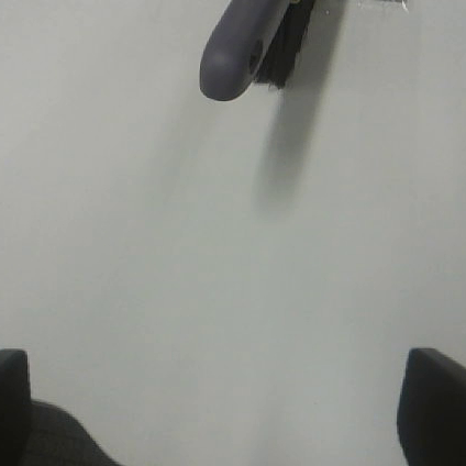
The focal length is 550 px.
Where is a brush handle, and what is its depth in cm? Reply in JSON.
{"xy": [243, 35], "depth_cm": 29.0}
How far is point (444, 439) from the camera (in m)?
0.10
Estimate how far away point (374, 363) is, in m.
0.34
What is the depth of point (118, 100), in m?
0.44
